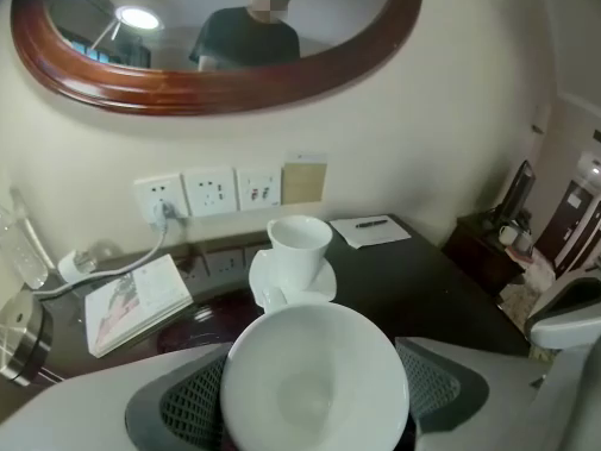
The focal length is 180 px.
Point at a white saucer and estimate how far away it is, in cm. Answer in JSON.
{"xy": [262, 277], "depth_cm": 28.0}
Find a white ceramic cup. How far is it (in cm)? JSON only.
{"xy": [301, 239], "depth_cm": 27.6}
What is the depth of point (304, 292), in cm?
27.2
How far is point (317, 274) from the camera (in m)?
0.298
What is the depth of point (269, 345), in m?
0.095
